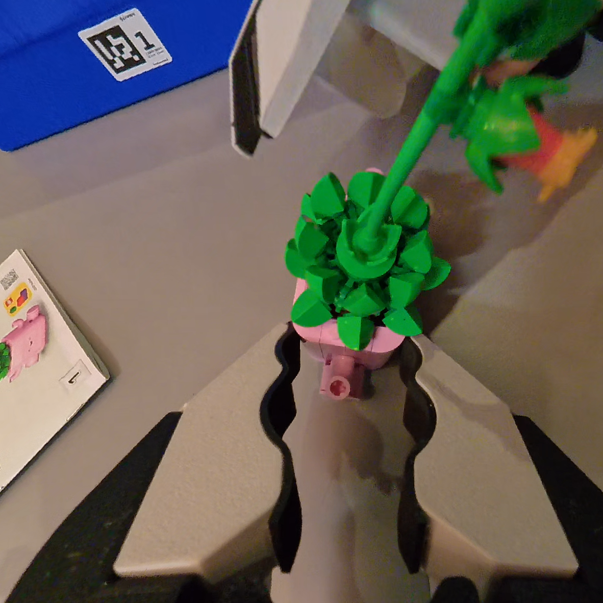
**Question:** Give me the range from the camera to the surface at <294, 195>.
**Answer:** Roughly 23 centimetres.

**Question:** Say the depth of the surface at <254, 306>.
**Answer:** Roughly 20 centimetres.

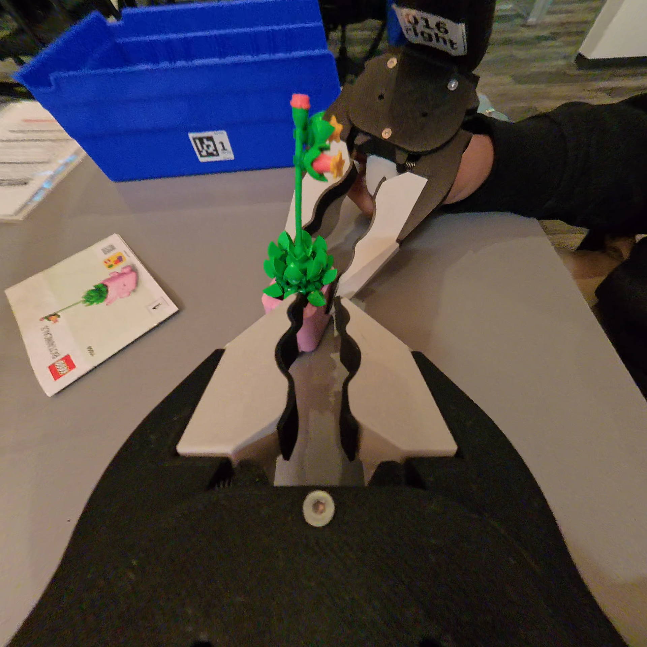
**Question:** Give me the range from the camera to the surface at <571, 214>.
**Answer:** Roughly 27 centimetres.

**Question:** Say the depth of the surface at <237, 238>.
**Answer:** Roughly 27 centimetres.

